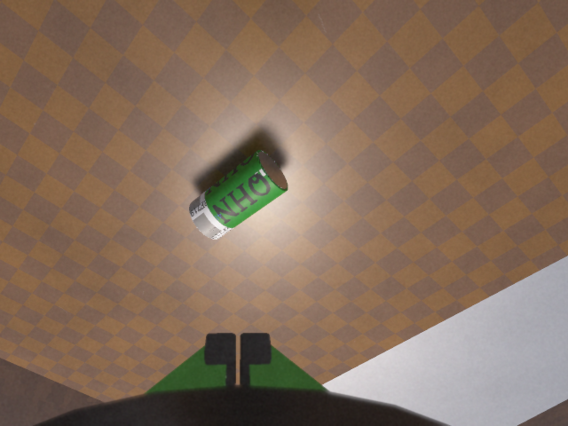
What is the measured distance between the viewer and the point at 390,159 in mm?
205

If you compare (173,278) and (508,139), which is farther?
(173,278)

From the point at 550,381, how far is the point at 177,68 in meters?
0.383

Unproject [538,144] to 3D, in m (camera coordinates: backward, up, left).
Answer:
(-0.204, 0.036, -0.131)

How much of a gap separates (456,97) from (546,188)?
8.2 cm

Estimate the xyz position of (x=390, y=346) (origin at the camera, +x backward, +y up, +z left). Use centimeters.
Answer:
(-29.9, -10.6, -8.3)

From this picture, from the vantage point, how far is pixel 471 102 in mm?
189

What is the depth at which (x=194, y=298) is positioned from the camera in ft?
0.863

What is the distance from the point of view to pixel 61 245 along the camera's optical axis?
0.759 ft

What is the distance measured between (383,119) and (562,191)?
11.5 cm

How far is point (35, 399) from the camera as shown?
1.782 m

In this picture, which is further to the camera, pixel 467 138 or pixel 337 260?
pixel 337 260

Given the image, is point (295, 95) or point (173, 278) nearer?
point (295, 95)

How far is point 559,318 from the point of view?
0.286 m

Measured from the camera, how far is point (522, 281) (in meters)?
0.263

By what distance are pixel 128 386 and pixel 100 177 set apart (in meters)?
0.221

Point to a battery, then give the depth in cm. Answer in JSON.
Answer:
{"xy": [238, 195], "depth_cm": 18.5}

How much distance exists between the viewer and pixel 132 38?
0.539 feet
